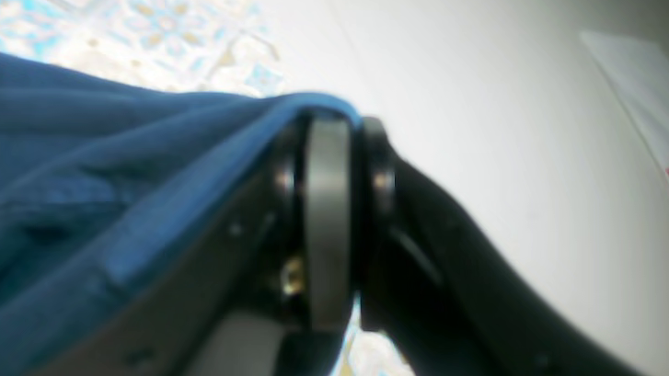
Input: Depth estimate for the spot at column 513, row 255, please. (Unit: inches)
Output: Looks like 16.7 in.
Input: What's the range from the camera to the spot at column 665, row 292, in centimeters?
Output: 47.5 cm or so.
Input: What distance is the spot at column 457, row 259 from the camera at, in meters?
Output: Roughly 0.074 m.
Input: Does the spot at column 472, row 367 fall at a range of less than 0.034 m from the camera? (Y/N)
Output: N
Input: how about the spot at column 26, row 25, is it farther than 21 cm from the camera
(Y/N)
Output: Y
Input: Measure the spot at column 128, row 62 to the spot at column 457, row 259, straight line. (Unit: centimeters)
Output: It comes to 35.9 cm.
